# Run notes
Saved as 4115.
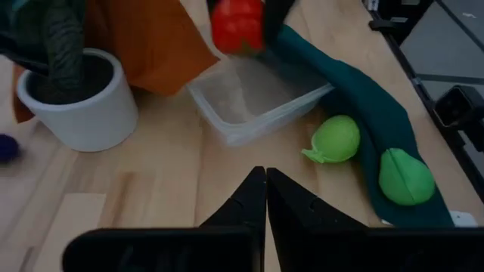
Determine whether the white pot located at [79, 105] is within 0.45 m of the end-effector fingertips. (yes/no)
Yes.
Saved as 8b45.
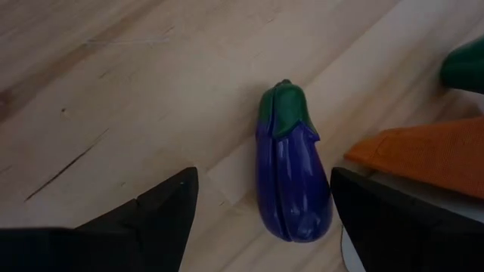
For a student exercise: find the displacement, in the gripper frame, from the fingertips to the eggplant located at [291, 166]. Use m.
right 0.008; up 0.013; back 0.012
